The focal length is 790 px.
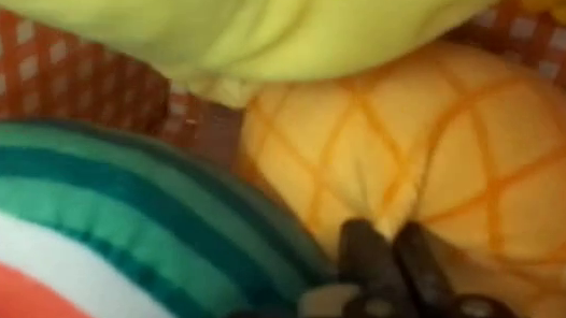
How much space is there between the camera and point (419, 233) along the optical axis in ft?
0.522

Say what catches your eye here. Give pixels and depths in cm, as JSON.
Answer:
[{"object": "pineapple", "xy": [487, 153], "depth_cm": 16.7}]

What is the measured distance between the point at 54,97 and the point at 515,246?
11.8 centimetres

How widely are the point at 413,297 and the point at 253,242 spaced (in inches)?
1.34

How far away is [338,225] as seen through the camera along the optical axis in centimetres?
17.1

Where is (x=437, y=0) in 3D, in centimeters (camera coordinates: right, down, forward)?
(3.1, -3.2, 16.4)

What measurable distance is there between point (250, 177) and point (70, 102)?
0.191 feet

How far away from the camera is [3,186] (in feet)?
0.495

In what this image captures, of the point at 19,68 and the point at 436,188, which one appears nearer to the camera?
the point at 436,188

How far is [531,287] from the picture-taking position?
16.7cm

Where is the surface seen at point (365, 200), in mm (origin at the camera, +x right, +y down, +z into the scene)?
(17, 9, 167)

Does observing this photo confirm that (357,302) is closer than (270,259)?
Yes

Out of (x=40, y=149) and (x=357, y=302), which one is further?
(x=40, y=149)

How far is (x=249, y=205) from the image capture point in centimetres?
16.4

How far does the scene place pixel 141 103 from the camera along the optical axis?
0.791 feet

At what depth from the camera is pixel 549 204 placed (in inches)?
6.52

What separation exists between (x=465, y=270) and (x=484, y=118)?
0.106 ft

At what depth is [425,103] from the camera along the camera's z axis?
17.0 centimetres
